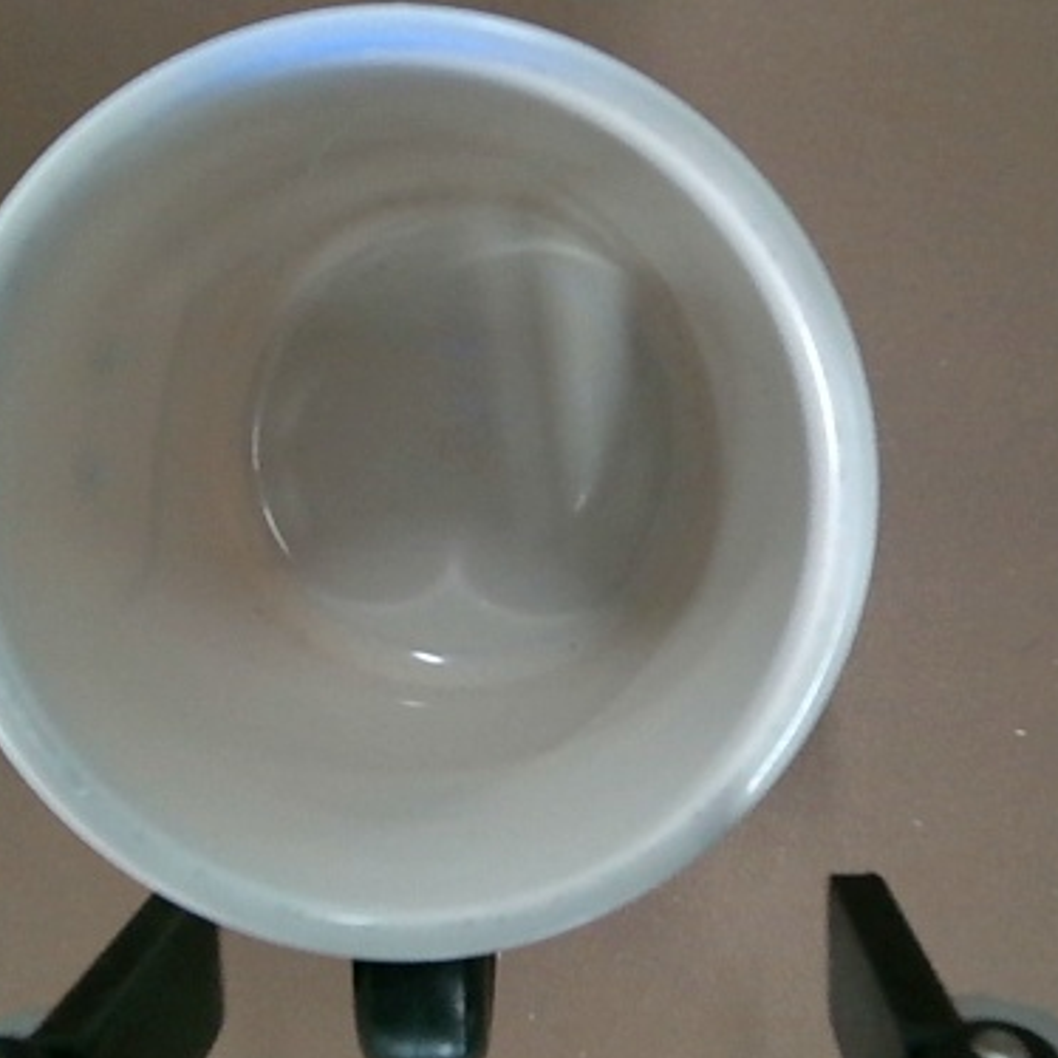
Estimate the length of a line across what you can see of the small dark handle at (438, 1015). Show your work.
Real span ≈ 1.6 cm
Opposite edges: (355, 1015), (490, 1015)
Apparent span = 490 - 355 = 135 px
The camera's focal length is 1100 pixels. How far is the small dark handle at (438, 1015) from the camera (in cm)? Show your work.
Depth = focal length * real span / apparent span = 1100 * 1.6 / 135 = 13.0 cm
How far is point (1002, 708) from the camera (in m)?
0.20
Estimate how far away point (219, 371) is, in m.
0.18
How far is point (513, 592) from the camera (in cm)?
19.5
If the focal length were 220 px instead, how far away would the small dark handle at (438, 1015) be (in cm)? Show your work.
Depth = focal length * real span / apparent span = 220 * 1.6 / 135 = 2.6 cm
